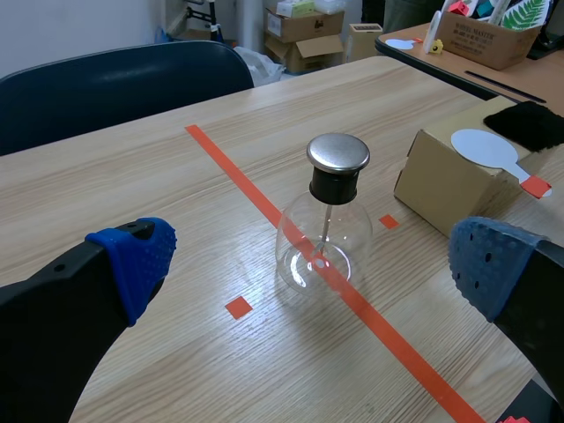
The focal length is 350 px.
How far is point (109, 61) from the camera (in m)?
0.550
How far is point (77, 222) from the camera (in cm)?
40.3
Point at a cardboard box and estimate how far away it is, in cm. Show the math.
Position in the image: (498, 48)
Opposite edges: (437, 35), (529, 50)
Size in the image = sqrt((529 - 437)**2 + (50 - 35)**2) = 93 px
Actual size ~ 21.4 cm
Depth = focal length * actual size / size in the image = 350 * 21.4 / 93 = 80.5 cm
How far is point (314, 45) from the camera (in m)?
2.169
